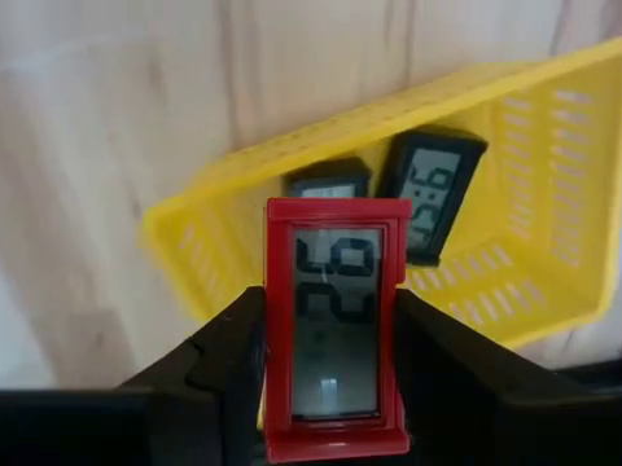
From the yellow basket @ [547, 194], how far is pixel [490, 221]?
Answer: Around 3.7 cm
From the red timer @ [329, 322], how far is pixel [386, 113]?
Answer: Around 7.4 cm
From pixel [596, 322], how far is pixel [467, 350]?
Answer: Around 25.6 cm
From pixel [290, 344], how far is pixel [441, 179]?
Answer: Around 11.2 cm
I need to know if pixel [596, 322] is closer than 42 cm to the camera.
Answer: Yes
